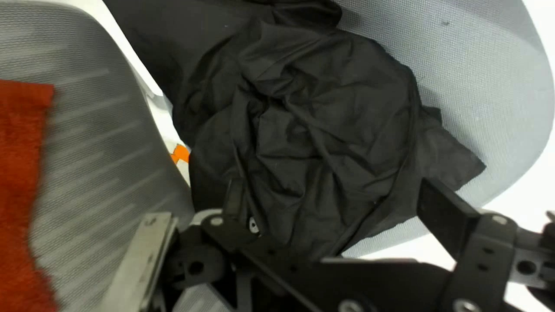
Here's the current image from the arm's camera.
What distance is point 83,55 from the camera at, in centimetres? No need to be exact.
Roughly 35 centimetres.

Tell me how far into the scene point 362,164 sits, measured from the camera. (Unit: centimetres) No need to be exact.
Roughly 35 centimetres.

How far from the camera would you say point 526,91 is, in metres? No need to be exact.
Roughly 0.38 metres.

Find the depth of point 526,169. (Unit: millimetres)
Roughly 403 millimetres.

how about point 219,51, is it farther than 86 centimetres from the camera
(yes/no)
No.

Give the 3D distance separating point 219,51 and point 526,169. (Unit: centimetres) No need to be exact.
Roughly 41 centimetres.

